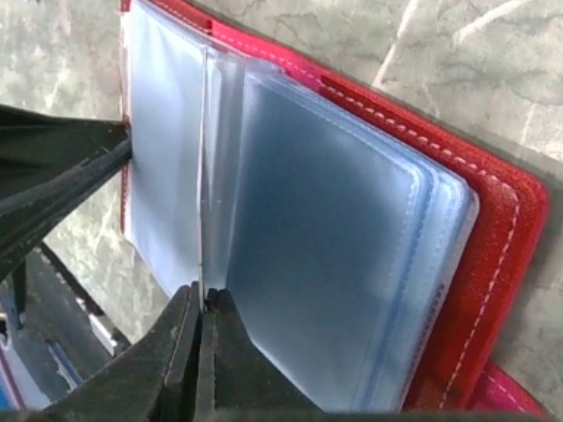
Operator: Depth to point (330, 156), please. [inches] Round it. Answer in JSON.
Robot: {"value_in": 6}
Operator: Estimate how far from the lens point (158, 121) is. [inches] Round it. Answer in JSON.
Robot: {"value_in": 8}
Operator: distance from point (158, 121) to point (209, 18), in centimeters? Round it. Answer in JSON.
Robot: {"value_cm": 4}
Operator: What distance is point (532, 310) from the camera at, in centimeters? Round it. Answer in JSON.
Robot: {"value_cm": 12}
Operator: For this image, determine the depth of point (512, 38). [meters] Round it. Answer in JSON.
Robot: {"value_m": 0.11}
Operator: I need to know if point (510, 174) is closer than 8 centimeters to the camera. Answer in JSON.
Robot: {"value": false}
